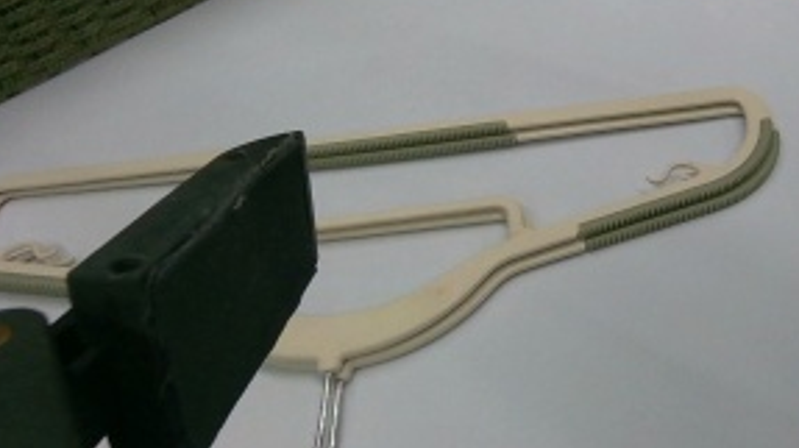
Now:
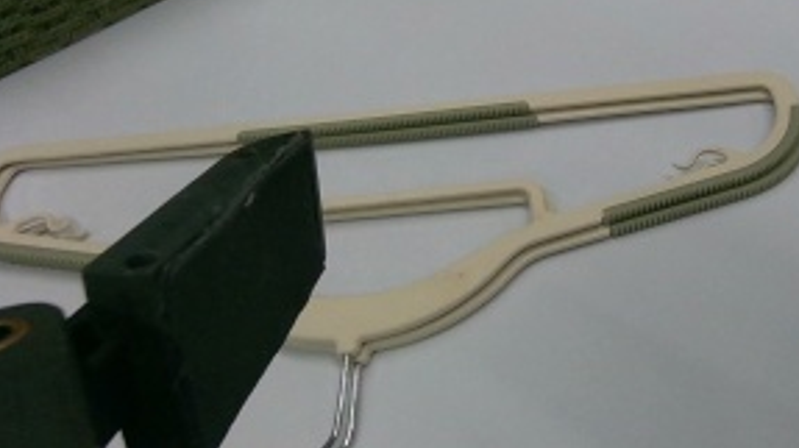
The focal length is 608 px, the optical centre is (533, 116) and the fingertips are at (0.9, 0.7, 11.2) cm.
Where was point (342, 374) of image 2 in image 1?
[324, 391]
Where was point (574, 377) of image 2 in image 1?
[553, 387]
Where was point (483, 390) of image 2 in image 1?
[462, 403]
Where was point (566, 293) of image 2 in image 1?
[544, 306]
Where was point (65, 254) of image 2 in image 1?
[52, 281]
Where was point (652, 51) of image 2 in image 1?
[628, 69]
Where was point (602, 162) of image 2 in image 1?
[579, 178]
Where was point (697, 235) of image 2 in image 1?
[671, 247]
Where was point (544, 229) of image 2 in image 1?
[522, 244]
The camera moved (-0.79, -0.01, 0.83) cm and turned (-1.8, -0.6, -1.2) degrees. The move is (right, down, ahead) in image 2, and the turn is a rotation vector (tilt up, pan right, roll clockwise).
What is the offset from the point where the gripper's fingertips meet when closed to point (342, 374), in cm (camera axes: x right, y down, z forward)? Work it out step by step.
Match in image 1: (324, 391)
Lens distortion: small
Without the rotation = (324, 391) rotated by (1.8, 0.6, 1.2) degrees = (328, 363)
Shift in x = 328 − 342 = -14 px
Pixels from centre = 328 − 533 = -205 px
Depth = (focal length × move right − pixels from centre × move ahead) / shift = (608 × (-0.79) − (-205) × 0.83) / (-14) = (-480.32 − (-170.15)) / (-14) = -310.17 / (-14) = 22.2 cm
Right of the camera = (x − centre x) × depth / focal length = (342 − 533) × 22.2 / 608 = -7.0 cm
Down from the camera = (y − centre y) × depth / focal length = (374 − 116) × 22.2 / 608 = 9.4 cm
From the fingertips = (right, down, depth) − fingertips = (-7.0, 9.4, 22.2) − (0.9, 0.7, 11.2) = (-7.9, 8.7, 11.0) cm
Between the fingers? no
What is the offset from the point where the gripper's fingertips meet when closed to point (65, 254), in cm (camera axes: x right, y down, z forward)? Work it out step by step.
Match in image 1: (52, 281)
Lens distortion: small
Without the rotation = (52, 281) rotated by (1.8, 0.6, 1.2) degrees = (63, 250)
Shift in y = 250 − 254 = -4 px, too small to triangulate
Depth ≈ 25.6 cm
Right of the camera ≈ -20.0 cm
Down from the camera ≈ 5.9 cm
From the fingertips = (right, down, depth) − fingertips = (-20.0, 5.9, 25.6) − (0.9, 0.7, 11.2) = (-20.9, 5.2, 14.4) cm
Between the fingers? no
